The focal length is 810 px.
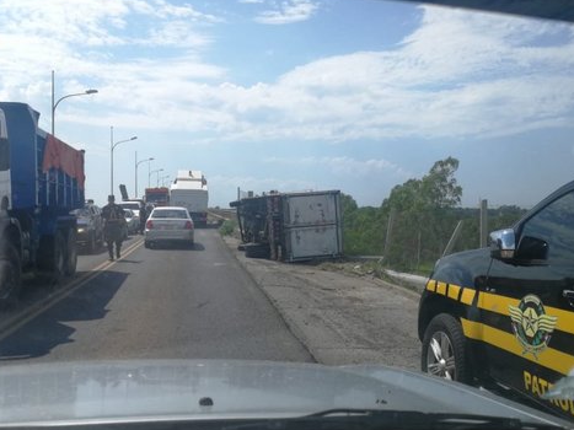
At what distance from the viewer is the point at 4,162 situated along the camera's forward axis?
40.8ft

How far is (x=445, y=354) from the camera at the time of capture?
6.34m

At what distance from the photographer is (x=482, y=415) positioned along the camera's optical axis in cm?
333

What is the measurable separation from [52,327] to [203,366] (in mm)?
6840

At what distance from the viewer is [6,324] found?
1113 cm

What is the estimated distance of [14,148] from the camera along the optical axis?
47.4 ft

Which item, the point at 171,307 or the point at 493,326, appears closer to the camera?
the point at 493,326

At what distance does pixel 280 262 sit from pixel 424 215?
326 inches

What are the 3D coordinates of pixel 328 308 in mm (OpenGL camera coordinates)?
(694, -1562, -13495)

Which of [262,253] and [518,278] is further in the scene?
[262,253]

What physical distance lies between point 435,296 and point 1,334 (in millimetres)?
5981

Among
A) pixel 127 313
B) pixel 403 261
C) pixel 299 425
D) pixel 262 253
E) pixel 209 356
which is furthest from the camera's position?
pixel 262 253

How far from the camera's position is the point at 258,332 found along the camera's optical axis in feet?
34.4

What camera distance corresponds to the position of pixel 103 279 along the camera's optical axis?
1782 cm

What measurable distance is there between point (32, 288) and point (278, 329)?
710cm

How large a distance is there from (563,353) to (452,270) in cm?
200

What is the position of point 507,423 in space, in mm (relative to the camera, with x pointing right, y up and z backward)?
(891, -844, -3261)

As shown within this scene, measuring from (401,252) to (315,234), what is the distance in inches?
196

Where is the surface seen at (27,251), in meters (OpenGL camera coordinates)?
(-4.64, -0.65, -14.78)

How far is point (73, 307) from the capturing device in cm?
1288

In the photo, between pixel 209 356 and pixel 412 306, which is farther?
pixel 412 306

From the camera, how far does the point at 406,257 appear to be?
1980cm

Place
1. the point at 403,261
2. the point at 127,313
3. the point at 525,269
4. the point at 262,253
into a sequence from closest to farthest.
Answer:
the point at 525,269
the point at 127,313
the point at 403,261
the point at 262,253
